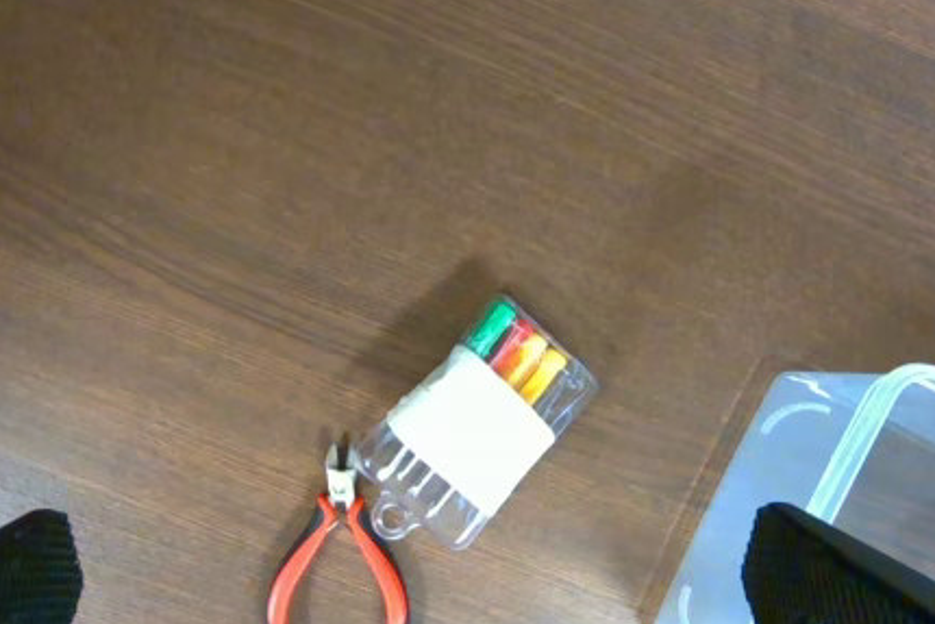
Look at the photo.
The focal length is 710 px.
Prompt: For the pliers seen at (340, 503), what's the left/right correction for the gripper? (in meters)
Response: left: 0.039

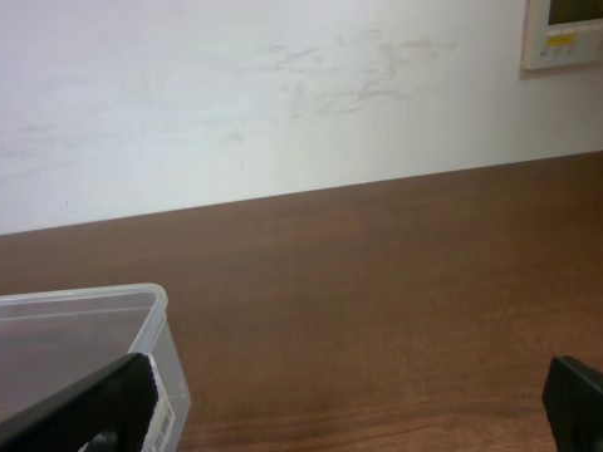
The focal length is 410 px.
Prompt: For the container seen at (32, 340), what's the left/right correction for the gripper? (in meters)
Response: left: 0.218

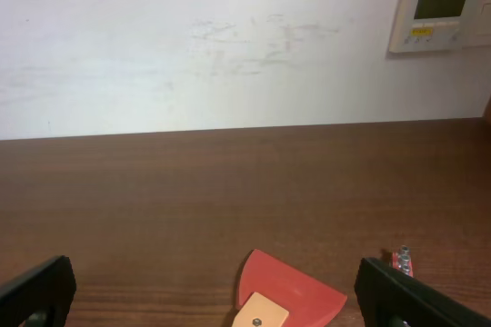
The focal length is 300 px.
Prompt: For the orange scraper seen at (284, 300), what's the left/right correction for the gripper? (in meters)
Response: right: 0.063

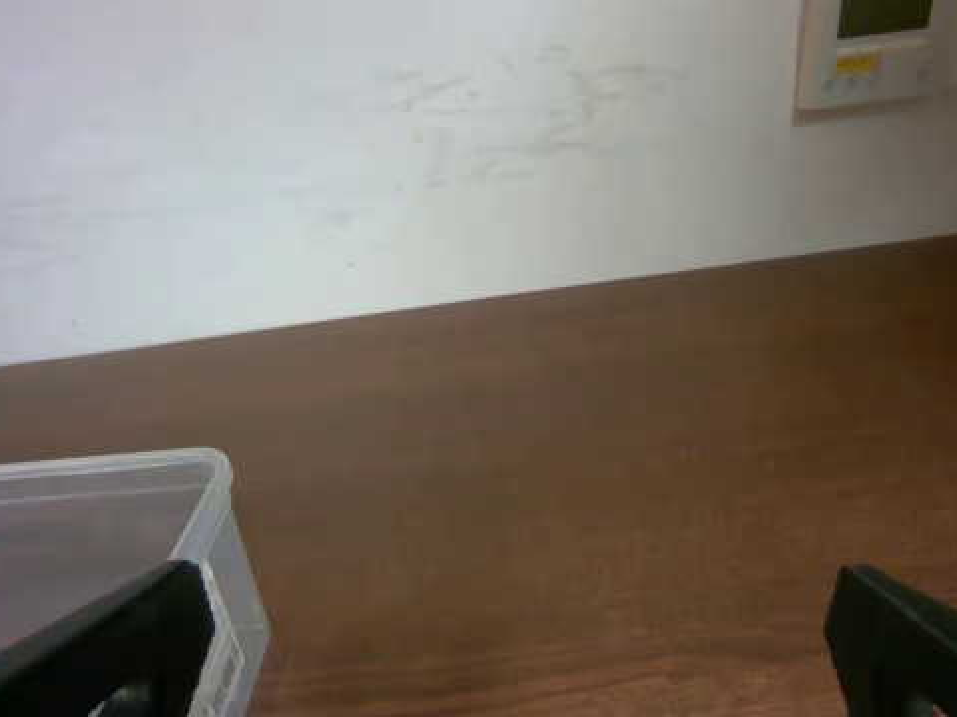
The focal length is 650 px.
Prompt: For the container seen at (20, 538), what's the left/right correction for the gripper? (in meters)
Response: left: 0.215

